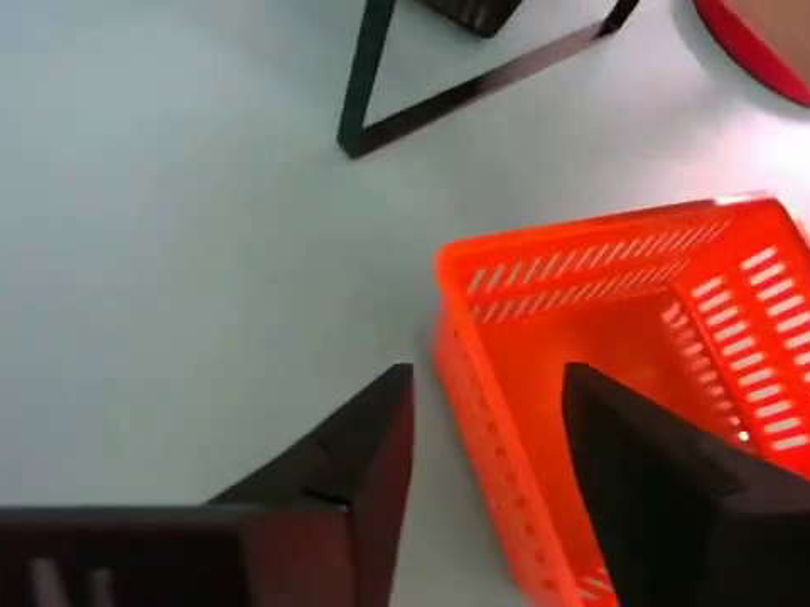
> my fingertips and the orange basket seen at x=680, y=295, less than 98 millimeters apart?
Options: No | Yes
No
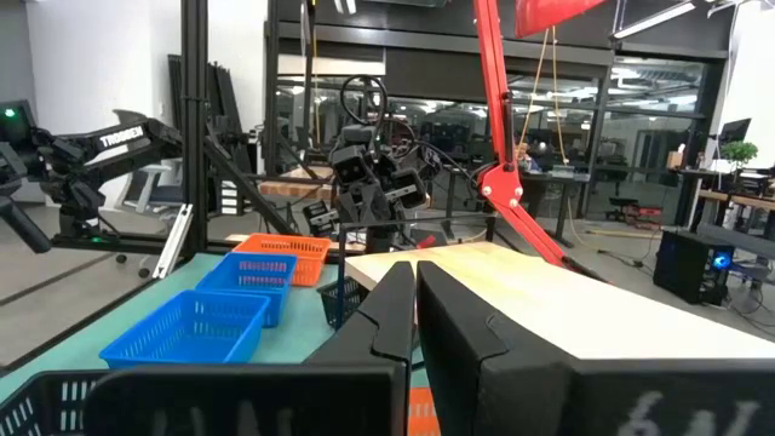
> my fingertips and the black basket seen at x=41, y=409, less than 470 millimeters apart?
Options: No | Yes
Yes
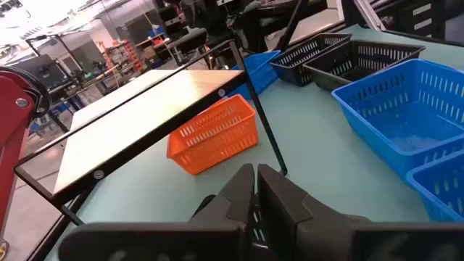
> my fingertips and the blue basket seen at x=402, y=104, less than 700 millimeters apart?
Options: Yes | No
Yes
